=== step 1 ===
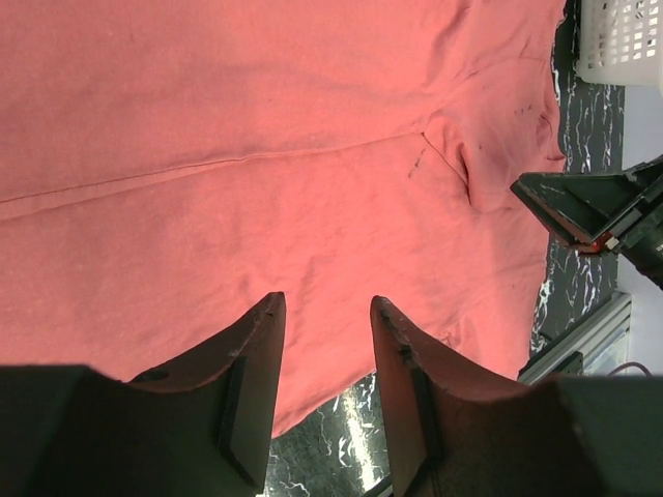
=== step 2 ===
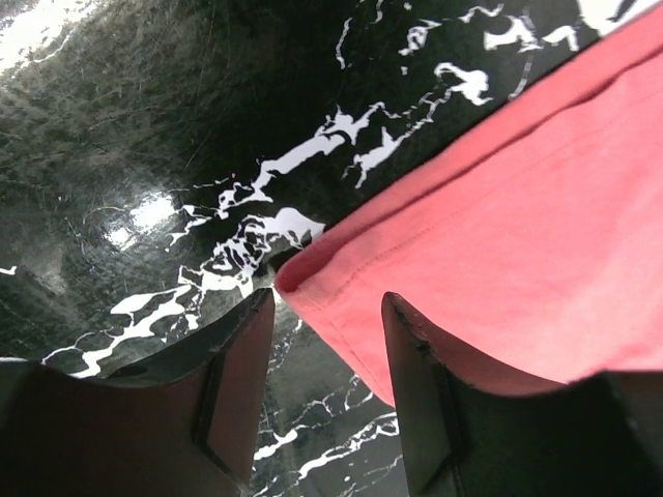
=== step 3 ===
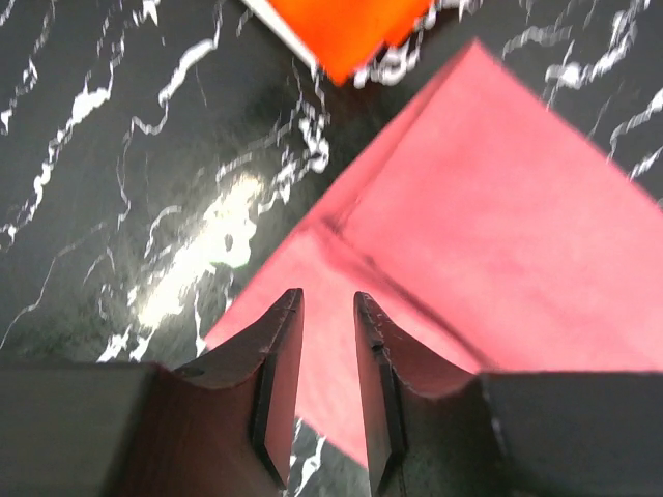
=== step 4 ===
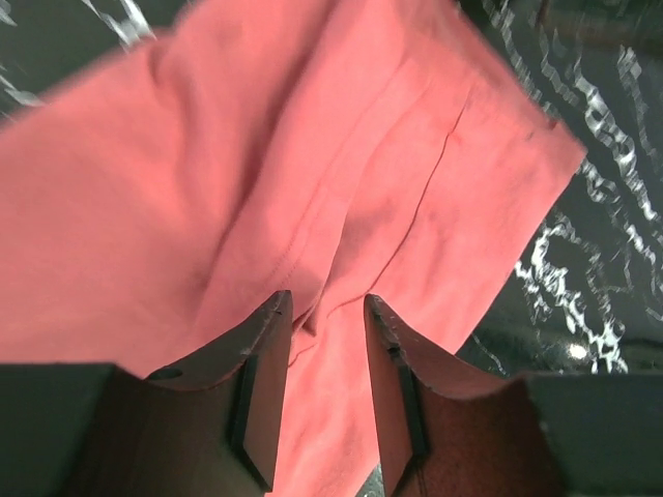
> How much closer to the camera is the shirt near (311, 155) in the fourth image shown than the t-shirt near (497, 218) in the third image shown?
0.061 meters
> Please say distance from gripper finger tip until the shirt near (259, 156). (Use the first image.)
roughly 0.170 meters
